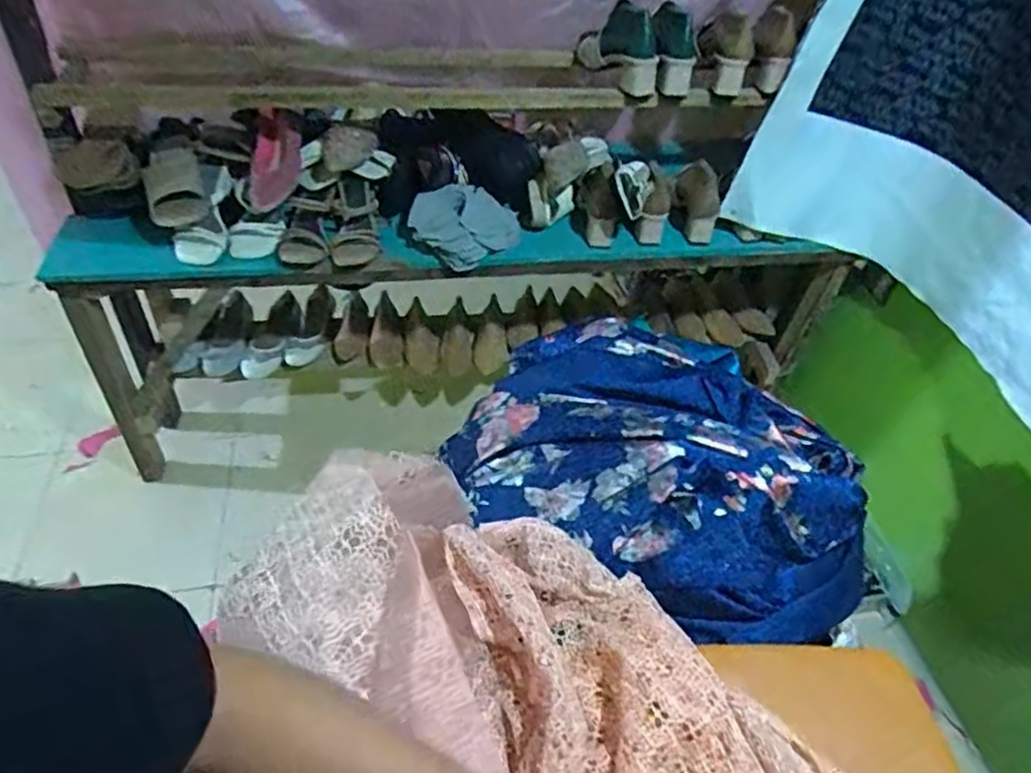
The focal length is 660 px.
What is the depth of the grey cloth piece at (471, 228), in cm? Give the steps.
Endpoints: (420, 193), (500, 252)
Real size: about 18.0 cm
Size in the image = sqrt((500 - 420)^2 + (252 - 193)^2) = 99 px
Depth = focal length * real size / size in the image = 660 * 18.0 / 99 = 120.0 cm
